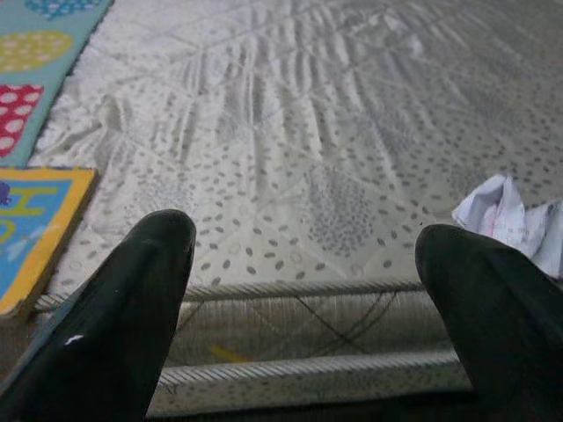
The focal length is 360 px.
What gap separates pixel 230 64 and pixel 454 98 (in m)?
0.312

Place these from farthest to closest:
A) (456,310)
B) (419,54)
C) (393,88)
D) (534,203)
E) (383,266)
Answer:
1. (419,54)
2. (393,88)
3. (534,203)
4. (383,266)
5. (456,310)

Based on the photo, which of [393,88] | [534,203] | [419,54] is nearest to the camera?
[534,203]

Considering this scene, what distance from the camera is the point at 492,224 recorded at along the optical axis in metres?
0.294

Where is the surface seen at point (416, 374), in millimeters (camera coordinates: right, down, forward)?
(125, 153, 338)

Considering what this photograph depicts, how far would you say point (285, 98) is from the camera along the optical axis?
0.457 meters

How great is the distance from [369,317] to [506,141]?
0.922 feet

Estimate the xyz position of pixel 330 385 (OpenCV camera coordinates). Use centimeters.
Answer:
(4.4, 16.6, 34.3)

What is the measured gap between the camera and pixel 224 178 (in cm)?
35.3

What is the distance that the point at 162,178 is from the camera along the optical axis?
1.160ft

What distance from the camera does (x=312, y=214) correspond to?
32.4 centimetres

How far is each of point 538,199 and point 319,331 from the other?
0.253 meters

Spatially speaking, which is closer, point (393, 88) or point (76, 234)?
point (76, 234)

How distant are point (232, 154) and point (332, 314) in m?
0.196

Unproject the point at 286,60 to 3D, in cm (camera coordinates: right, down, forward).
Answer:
(0.3, -22.5, 52.8)

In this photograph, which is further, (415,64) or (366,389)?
(415,64)

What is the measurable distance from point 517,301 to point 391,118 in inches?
15.73

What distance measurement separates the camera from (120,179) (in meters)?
0.353

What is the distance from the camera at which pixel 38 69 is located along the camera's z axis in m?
0.487

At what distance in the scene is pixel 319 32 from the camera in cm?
59.9

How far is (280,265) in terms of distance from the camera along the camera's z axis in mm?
288

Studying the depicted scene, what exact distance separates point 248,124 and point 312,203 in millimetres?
143

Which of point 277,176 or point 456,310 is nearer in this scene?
point 456,310
